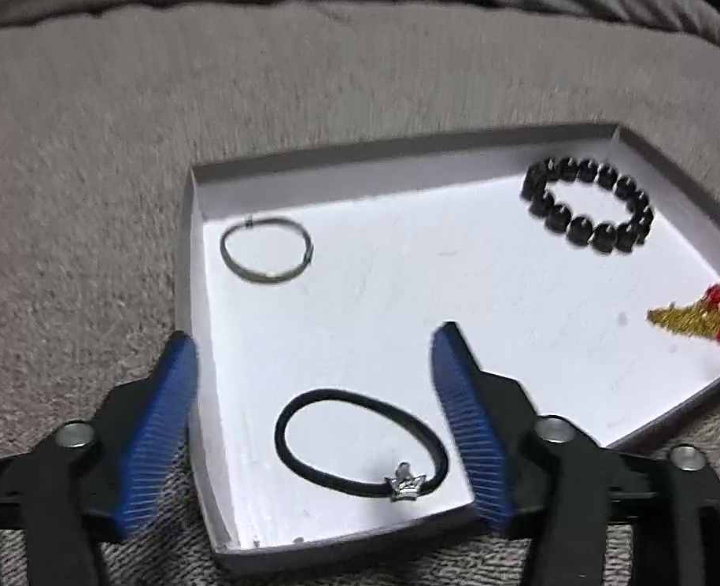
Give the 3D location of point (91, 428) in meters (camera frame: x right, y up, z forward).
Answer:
(-0.046, -0.026, 0.074)

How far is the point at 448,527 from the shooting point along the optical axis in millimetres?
136

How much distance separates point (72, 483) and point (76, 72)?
456 mm

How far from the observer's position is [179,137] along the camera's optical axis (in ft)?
1.005

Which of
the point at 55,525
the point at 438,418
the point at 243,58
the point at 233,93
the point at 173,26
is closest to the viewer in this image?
the point at 55,525

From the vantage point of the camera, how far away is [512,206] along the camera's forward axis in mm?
273

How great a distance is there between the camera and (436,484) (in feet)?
0.524

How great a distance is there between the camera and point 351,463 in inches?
6.47

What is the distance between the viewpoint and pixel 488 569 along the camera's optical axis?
0.454ft

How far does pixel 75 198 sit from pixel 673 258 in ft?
1.183

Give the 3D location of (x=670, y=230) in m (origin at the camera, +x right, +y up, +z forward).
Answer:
(0.202, 0.032, 0.266)

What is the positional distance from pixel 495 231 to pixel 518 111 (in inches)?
6.71

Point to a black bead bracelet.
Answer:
(588, 205)

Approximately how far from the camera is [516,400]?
91 mm

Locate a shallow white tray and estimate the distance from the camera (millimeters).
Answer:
(710, 217), 241 millimeters

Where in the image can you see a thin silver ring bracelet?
(265, 250)

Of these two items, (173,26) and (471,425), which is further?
(173,26)

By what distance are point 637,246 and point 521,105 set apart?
18.6 cm

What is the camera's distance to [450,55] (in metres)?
0.444

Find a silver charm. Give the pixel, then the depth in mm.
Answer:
(406, 484), 159 mm
